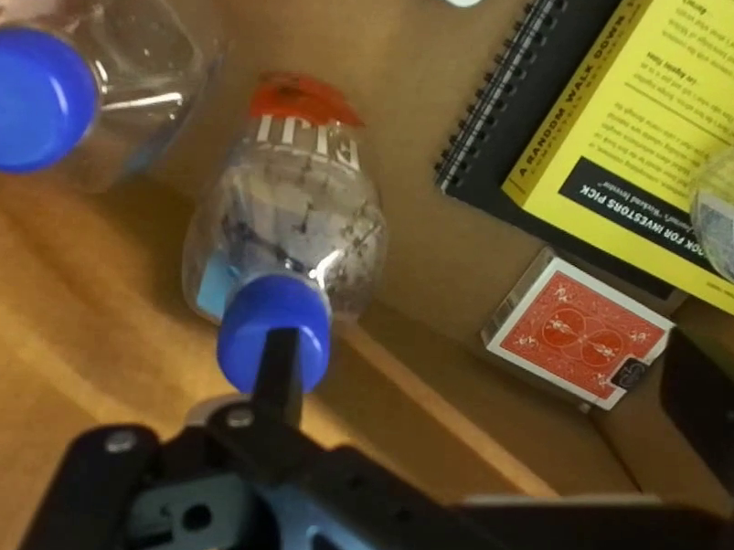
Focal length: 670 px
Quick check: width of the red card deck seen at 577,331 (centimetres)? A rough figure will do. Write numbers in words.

seven centimetres

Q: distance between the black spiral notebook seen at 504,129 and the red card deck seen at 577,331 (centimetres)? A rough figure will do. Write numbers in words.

twelve centimetres

